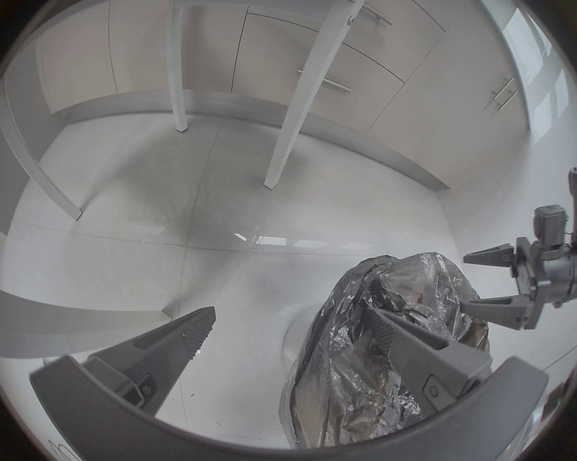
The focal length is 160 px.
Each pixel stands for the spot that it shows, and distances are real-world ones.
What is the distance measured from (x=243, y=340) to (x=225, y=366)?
5.8 centimetres

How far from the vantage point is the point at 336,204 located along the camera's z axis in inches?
17.90

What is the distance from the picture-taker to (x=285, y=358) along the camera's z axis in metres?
0.255

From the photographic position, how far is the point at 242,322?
10.28 inches

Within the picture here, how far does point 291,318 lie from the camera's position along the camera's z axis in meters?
0.291

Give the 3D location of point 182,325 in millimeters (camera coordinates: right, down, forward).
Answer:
(-53, 47, 64)

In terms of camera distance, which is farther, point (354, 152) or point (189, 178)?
point (354, 152)

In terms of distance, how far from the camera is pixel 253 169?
1.341ft

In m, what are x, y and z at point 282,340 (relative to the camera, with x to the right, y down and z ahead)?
(-0.011, 0.208, 0.268)

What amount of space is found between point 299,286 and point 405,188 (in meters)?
0.733

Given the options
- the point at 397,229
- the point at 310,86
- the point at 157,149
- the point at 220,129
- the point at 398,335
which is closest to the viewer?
the point at 398,335

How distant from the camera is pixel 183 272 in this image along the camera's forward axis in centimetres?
26.1

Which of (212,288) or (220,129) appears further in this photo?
(220,129)

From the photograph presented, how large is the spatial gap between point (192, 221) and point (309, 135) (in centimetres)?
51.5

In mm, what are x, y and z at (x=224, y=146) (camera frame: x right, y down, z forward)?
(-180, -239, 413)

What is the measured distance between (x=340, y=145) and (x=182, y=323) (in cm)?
72.7

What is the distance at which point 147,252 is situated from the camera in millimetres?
247

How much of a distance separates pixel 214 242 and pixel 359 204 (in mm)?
433

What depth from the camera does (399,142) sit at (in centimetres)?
50.8

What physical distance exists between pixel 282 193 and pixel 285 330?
313 millimetres

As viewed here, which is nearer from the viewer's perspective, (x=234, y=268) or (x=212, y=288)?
(x=212, y=288)

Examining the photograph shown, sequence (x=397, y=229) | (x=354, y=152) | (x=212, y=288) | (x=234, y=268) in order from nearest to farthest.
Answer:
(x=212, y=288) → (x=234, y=268) → (x=397, y=229) → (x=354, y=152)

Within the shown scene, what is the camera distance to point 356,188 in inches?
20.56
